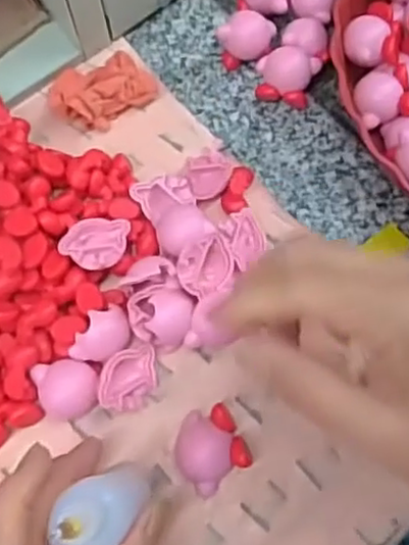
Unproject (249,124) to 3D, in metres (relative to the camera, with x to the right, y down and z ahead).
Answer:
(0.028, -0.091, 0.409)

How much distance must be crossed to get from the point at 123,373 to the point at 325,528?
0.400 feet

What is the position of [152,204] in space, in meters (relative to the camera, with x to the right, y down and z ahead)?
(-0.028, -0.038, 0.373)

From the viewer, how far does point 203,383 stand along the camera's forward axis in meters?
0.35

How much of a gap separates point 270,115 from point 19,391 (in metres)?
0.21

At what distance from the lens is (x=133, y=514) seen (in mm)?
295

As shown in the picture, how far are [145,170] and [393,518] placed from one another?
0.22m

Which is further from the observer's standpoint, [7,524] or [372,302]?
[7,524]

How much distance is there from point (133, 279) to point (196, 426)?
0.254 feet

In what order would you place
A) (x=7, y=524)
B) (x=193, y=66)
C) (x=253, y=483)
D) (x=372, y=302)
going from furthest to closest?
(x=193, y=66), (x=253, y=483), (x=7, y=524), (x=372, y=302)

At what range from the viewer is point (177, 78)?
16.55 inches

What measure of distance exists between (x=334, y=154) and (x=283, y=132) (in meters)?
0.03

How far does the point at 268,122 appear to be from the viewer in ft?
1.34

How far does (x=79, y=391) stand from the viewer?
34.5 centimetres

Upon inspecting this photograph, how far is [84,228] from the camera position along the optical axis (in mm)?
358

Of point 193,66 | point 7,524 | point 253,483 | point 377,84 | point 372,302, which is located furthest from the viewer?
point 193,66

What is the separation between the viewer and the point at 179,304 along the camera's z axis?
1.133 ft

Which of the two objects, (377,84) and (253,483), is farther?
(377,84)

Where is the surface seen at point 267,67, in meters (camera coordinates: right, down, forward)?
(0.038, -0.123, 0.396)

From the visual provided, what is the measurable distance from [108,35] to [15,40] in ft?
0.18

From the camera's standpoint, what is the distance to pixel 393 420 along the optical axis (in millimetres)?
250

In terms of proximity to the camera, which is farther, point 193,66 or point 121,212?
point 193,66

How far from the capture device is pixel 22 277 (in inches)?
13.76
